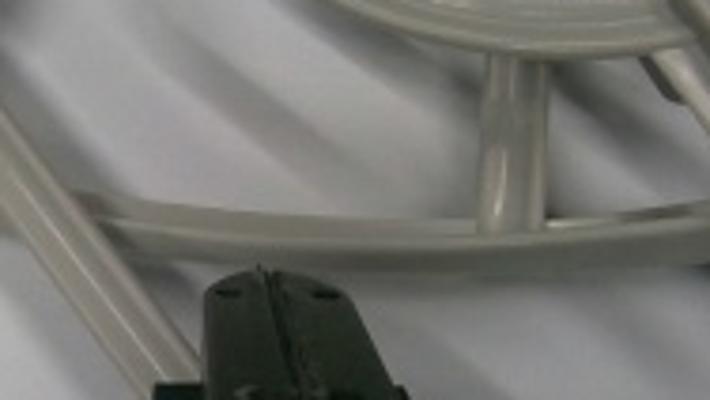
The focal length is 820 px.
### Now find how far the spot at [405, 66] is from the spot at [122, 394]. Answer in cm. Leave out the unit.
8.0

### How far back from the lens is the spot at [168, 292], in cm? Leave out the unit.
13.7

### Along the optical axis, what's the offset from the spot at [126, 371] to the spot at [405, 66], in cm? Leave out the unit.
3.6

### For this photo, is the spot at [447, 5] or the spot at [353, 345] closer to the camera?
spot at [353, 345]

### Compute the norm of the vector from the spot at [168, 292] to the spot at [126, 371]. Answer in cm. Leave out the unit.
1.7

